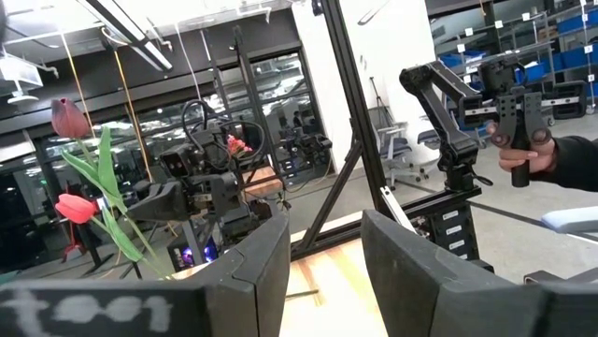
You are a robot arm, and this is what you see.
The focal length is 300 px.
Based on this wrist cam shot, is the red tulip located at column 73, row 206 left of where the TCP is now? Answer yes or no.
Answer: Yes
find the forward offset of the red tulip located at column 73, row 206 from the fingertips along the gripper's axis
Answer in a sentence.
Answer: The fingertips would come level with the red tulip located at column 73, row 206 after a forward move of 10.8 inches.
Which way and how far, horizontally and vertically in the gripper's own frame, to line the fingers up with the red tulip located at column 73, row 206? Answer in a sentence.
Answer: Move the gripper 12.8 inches to the left and 5.1 inches down.
